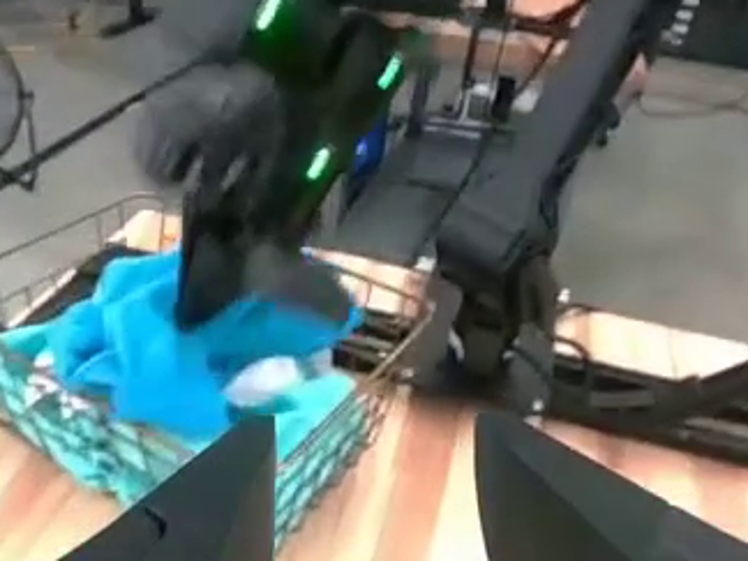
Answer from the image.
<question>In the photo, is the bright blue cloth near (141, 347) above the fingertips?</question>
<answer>yes</answer>
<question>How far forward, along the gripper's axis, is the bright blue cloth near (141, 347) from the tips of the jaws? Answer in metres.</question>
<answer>0.336</answer>
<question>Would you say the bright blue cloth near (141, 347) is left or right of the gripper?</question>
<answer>left</answer>
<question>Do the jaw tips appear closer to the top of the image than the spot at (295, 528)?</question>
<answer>yes</answer>
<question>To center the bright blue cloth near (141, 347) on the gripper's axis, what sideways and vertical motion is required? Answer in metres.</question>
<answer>left: 0.120, then down: 0.121</answer>
